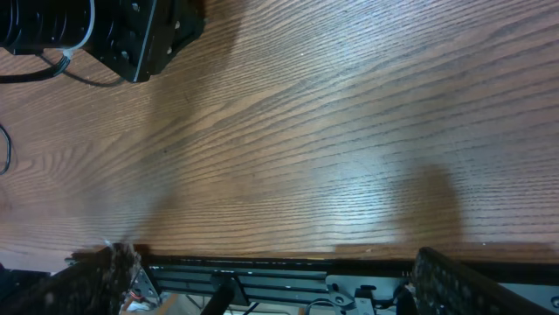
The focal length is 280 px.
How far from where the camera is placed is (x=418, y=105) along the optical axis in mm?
230

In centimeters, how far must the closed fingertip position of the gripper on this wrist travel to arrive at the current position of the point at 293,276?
26.9

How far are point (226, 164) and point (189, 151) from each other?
0.052 m

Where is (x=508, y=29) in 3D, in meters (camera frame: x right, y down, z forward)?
(0.157, -0.086, 0.191)

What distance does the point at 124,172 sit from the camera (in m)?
0.412

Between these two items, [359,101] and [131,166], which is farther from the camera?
[131,166]

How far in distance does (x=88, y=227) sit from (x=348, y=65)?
0.535 meters

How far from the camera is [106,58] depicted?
20.1 centimetres

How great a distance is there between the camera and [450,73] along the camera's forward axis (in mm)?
213

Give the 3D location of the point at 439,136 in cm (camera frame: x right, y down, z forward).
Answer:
(13.5, -1.7, 23.3)

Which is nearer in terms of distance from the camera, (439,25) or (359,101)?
(439,25)

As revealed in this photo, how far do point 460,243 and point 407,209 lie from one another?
0.057 meters

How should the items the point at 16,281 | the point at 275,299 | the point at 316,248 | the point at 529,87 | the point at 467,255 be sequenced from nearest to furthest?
the point at 529,87 < the point at 467,255 < the point at 316,248 < the point at 275,299 < the point at 16,281

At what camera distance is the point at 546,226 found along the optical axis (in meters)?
0.230

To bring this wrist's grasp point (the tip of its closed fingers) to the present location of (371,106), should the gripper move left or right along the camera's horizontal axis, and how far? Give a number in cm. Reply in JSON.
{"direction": "right", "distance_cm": 8.2}

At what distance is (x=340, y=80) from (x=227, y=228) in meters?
0.240

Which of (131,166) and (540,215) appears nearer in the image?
(540,215)

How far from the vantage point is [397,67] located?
0.739 feet

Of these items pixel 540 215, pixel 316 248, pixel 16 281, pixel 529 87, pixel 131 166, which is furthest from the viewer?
pixel 16 281

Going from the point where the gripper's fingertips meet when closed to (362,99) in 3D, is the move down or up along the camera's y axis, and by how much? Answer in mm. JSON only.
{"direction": "up", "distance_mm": 84}

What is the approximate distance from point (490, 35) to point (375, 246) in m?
0.212

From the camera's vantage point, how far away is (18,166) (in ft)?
1.720

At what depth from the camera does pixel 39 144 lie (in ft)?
1.533

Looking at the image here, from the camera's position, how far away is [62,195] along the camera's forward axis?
50.7cm

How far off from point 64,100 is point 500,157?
51.6 cm

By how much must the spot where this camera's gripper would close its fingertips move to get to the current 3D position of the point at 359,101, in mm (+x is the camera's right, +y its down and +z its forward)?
(72, -82, 152)

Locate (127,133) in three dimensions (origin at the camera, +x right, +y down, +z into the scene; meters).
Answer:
(-0.198, -0.030, 0.375)
